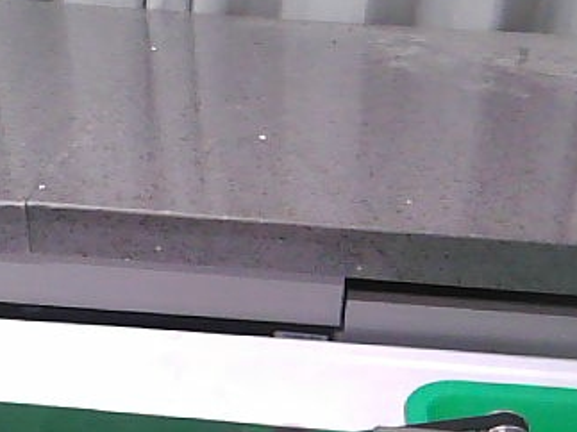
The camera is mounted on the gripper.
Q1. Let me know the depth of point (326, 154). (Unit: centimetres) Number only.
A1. 71.4

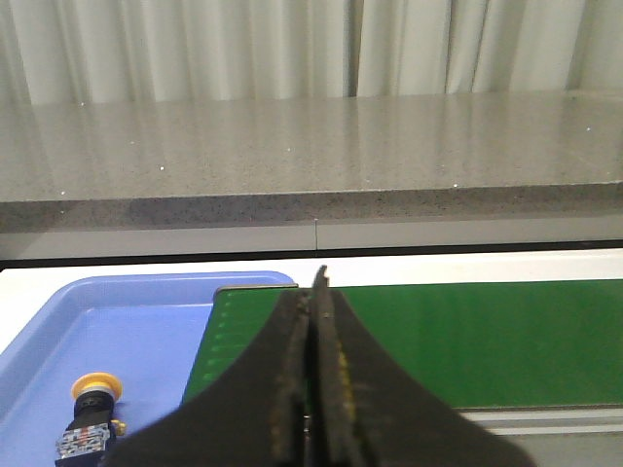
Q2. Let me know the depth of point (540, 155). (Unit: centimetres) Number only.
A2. 70.3

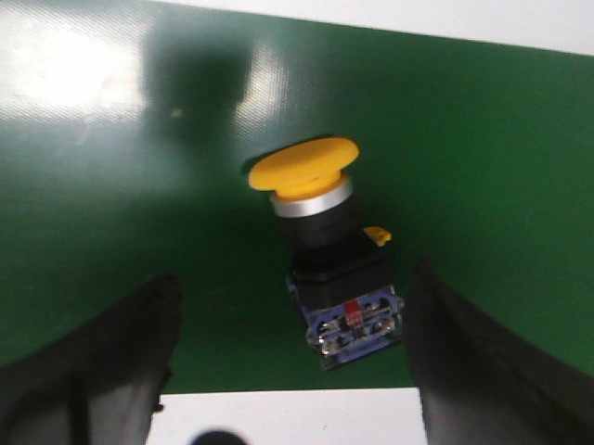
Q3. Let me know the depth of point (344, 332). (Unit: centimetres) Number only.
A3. 16.9

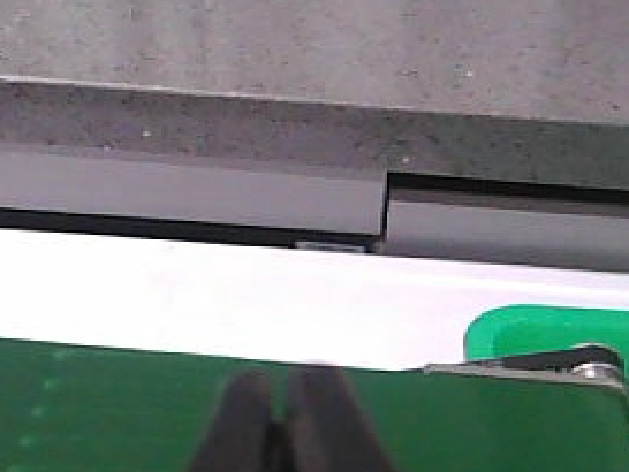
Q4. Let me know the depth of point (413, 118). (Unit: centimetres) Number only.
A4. 59.0

